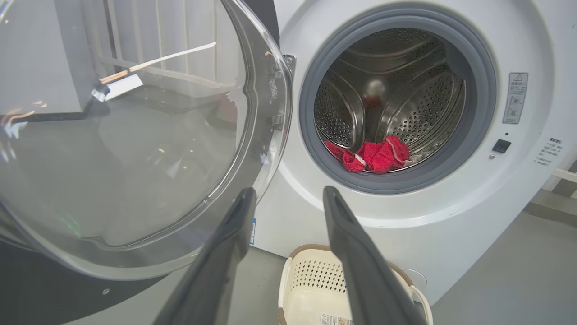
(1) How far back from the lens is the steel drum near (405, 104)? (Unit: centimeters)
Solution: 63.3 cm
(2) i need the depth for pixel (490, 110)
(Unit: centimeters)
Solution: 34.5 cm
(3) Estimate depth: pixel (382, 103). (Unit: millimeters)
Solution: 658 mm
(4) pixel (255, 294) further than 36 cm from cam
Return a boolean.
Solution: True
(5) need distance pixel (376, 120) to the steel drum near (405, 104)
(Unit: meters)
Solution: 0.093 m
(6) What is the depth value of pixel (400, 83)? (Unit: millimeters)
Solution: 615 mm
